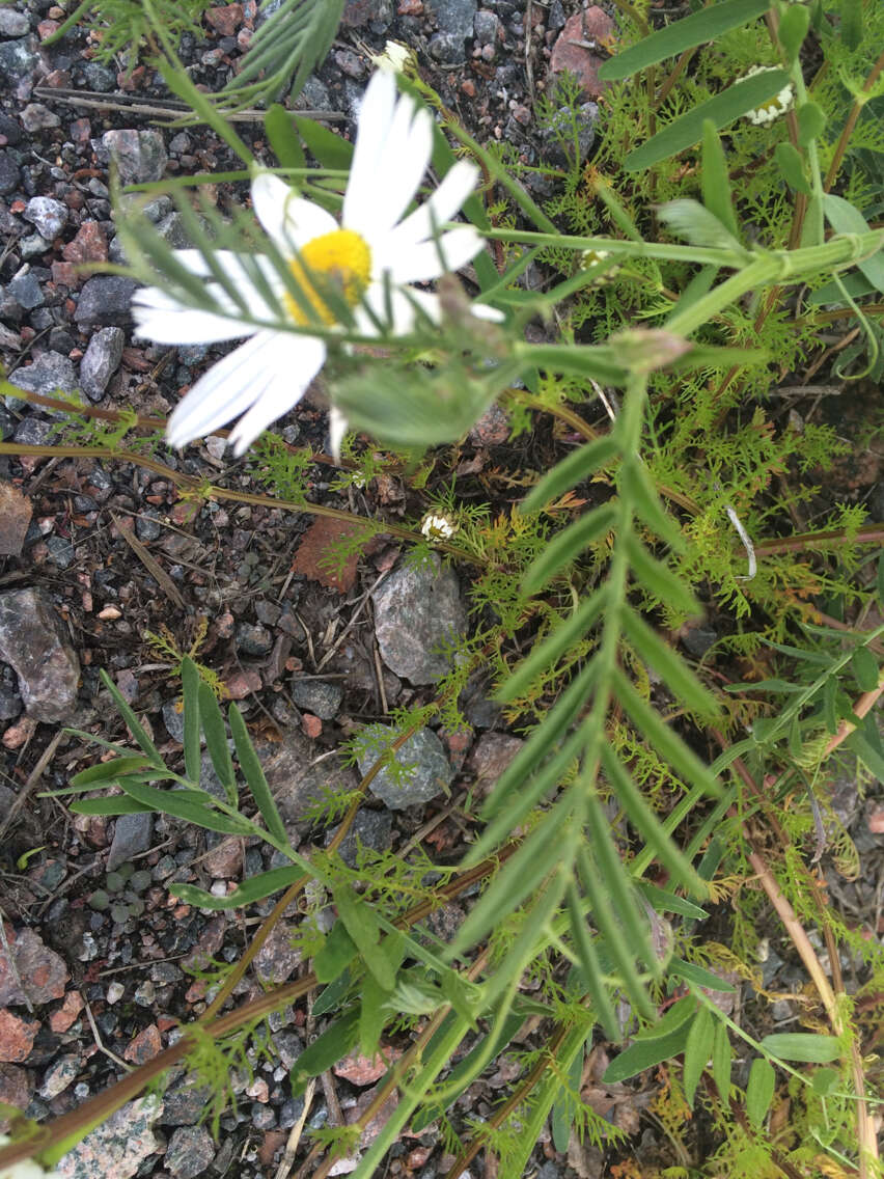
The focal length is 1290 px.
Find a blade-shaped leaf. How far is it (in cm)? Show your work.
Pixel: (702, 112)
Opposite edges: (624, 167), (784, 70)
Apparent span = sqrt((784 - 624)^2 + (167 - 70)^2) = 187 px
Physical span ≈ 2.3 cm
Distance from the camera = focal length * physical span / apparent span = 1290 * 2.3 / 187 = 15.9 cm
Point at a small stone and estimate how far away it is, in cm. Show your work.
Pixel: (418, 619)
Opposite edges: (414, 683), (432, 553)
Apparent span = sqrt((432 - 414)^2 + (683 - 553)^2) = 131 px
Physical span ≈ 2.2 cm
Distance from the camera = focal length * physical span / apparent span = 1290 * 2.2 / 131 = 21.7 cm
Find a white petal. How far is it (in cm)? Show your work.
Pixel: (369, 144)
Opposite edges: (352, 225), (386, 73)
Apparent span = sqrt((386 - 352)^2 + (225 - 73)^2) = 156 px
Physical span ≈ 1.6 cm
Distance from the camera = focal length * physical span / apparent span = 1290 * 1.6 / 156 = 13.2 cm
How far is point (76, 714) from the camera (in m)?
0.206
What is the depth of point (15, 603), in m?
0.202
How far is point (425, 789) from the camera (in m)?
0.218
